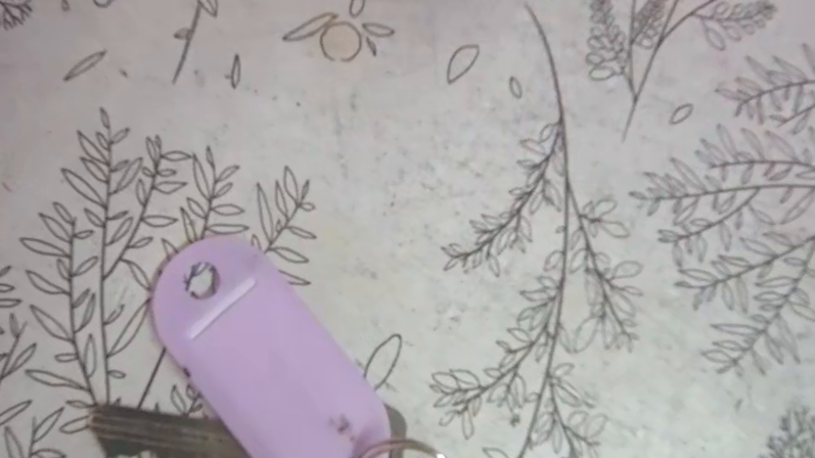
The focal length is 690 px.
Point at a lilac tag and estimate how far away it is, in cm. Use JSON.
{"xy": [272, 405], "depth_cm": 11.6}
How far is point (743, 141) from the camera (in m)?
0.136
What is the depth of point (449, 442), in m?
0.120
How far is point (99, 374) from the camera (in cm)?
11.6
